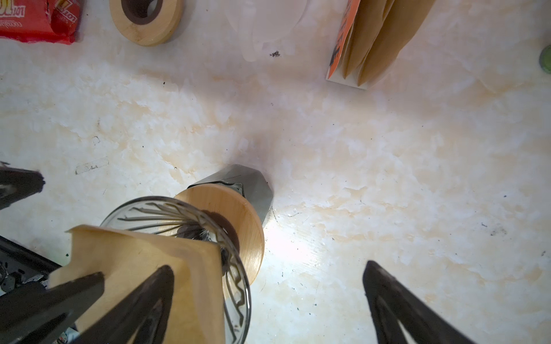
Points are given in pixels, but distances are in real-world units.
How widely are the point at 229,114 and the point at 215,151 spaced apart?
53 millimetres

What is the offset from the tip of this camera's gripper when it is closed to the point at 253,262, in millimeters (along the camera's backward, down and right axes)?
(-73, 30, -11)

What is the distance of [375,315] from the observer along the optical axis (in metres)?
0.085

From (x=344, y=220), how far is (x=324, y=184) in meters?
0.052

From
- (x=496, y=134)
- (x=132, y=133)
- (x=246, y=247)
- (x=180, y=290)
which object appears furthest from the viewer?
(x=132, y=133)

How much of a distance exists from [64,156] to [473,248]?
1.980 ft

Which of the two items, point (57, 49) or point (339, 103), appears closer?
point (339, 103)

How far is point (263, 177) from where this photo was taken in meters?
0.266

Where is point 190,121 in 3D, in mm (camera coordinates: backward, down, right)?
(-278, -57, -111)

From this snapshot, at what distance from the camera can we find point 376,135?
9.42 inches

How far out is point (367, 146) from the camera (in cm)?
24.2

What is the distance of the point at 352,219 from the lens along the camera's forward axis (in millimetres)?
253

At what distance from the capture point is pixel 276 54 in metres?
0.250

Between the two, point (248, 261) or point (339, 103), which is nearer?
point (248, 261)

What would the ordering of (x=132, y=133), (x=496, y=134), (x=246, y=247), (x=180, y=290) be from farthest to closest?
(x=132, y=133) > (x=496, y=134) > (x=246, y=247) > (x=180, y=290)

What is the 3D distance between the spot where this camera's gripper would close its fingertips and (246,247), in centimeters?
7.6

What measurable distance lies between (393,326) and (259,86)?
0.810ft

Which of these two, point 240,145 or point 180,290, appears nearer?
point 180,290

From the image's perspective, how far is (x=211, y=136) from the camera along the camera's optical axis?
27.5 centimetres

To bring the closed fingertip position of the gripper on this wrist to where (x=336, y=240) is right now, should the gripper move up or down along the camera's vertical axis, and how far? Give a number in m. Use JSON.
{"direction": "down", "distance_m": 0.046}

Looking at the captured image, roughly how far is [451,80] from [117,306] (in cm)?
33.5

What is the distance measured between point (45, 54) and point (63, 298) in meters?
0.409

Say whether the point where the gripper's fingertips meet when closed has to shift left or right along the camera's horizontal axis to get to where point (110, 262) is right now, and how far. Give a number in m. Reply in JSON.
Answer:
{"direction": "left", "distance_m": 0.082}

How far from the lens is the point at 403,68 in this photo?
22.8 cm

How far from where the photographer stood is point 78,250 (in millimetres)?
107

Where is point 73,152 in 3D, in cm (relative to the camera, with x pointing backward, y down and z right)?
(-31.7, -1.6, -31.9)

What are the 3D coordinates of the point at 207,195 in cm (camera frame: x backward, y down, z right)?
(-16.8, 2.6, -5.2)
